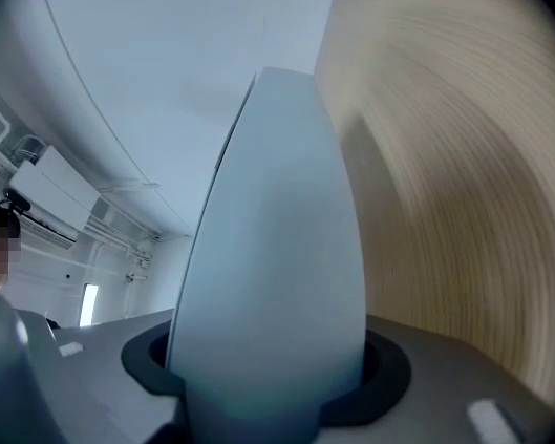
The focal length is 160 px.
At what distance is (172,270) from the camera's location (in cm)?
279.4

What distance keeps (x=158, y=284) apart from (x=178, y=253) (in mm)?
801

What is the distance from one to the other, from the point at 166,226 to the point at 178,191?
63.97 inches

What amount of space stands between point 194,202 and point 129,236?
1.86 metres

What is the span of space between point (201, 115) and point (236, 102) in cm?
24.6

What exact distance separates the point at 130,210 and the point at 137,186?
103.5 cm

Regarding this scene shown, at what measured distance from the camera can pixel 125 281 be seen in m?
2.14

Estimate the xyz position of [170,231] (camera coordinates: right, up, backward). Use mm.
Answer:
(-2301, -184, -2983)

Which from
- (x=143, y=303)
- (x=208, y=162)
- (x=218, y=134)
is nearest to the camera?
(x=218, y=134)

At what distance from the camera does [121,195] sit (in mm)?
1709

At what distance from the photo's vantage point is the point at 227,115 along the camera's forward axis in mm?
806

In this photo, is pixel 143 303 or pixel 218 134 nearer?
pixel 218 134

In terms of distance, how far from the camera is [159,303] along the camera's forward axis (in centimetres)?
245.0

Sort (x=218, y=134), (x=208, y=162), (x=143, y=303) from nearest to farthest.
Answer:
1. (x=218, y=134)
2. (x=208, y=162)
3. (x=143, y=303)

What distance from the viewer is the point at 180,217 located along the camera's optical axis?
2297 mm

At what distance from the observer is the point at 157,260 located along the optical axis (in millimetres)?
2866

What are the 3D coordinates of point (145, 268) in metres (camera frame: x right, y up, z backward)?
(-2.851, -0.981, -2.689)

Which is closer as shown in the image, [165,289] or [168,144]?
[168,144]

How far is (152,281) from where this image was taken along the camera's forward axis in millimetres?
2647

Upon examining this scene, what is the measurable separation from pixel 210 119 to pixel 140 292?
371.2 cm

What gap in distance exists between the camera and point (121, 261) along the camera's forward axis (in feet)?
6.71

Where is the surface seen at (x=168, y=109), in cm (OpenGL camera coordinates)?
(-65.2, 70.8, -73.8)
